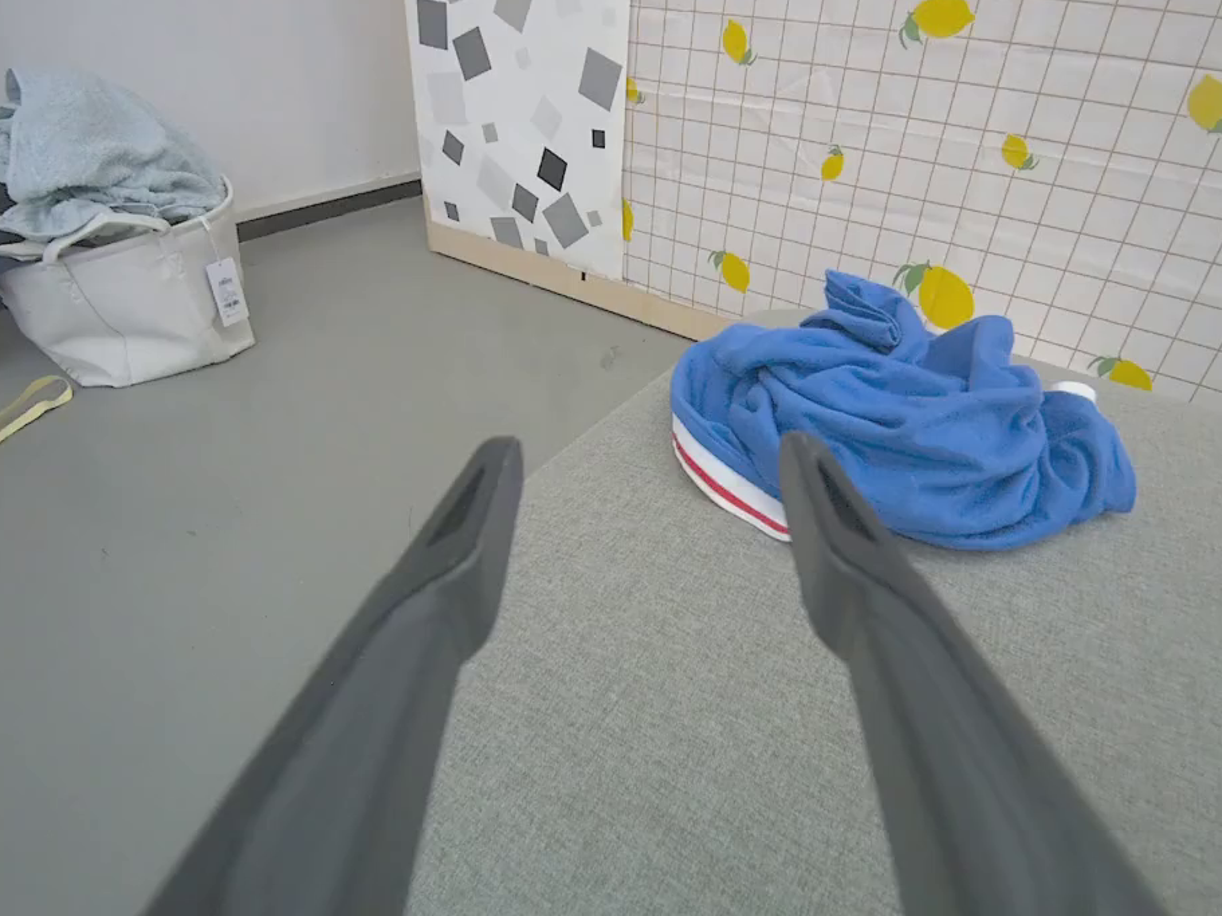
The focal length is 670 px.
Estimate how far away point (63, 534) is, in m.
0.791
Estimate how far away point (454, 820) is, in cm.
20.6
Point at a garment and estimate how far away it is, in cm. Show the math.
Position in the image: (910, 425)
Endpoints: (669, 399), (1110, 422)
Size in pixels = sqrt((1110 - 669)^2 + (422 - 399)^2) = 442 px
Actual size ≈ 20.2 cm
Depth = focal length * actual size / size in pixels = 670 * 20.2 / 442 = 30.6 cm
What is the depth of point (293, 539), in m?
0.802
